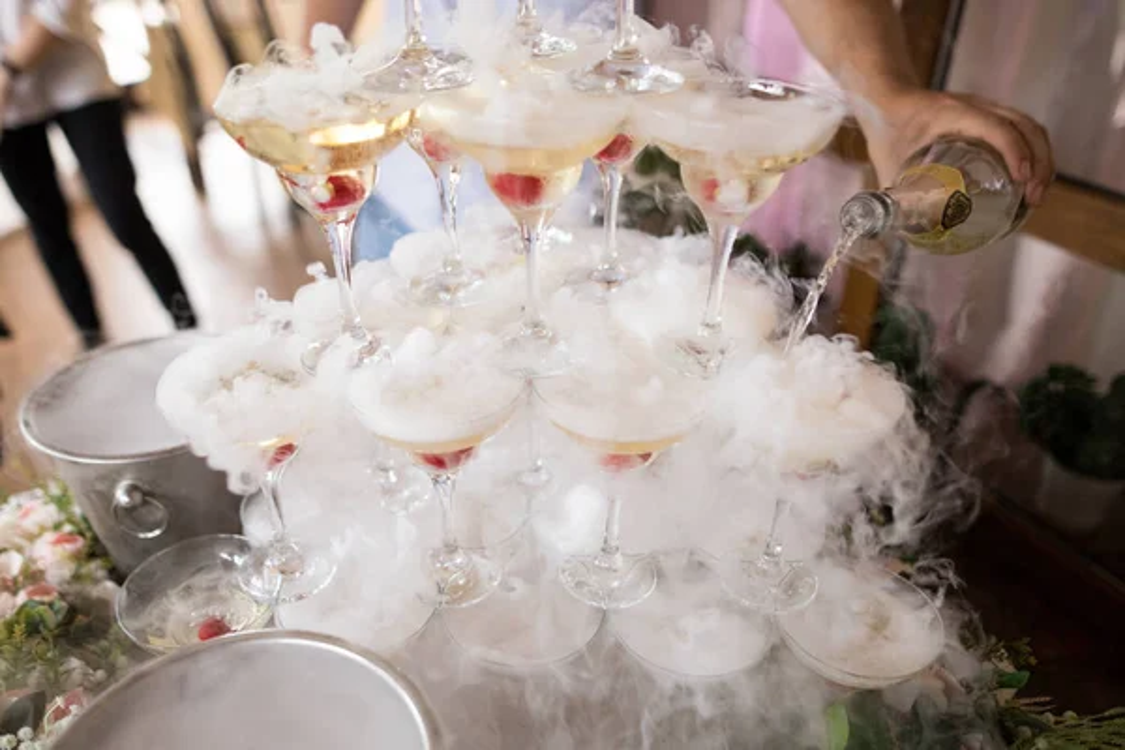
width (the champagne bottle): 9.1 cm.
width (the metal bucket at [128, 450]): 17.0 cm.
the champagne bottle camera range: 86.1 cm.
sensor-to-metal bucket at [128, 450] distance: 90.4 cm.
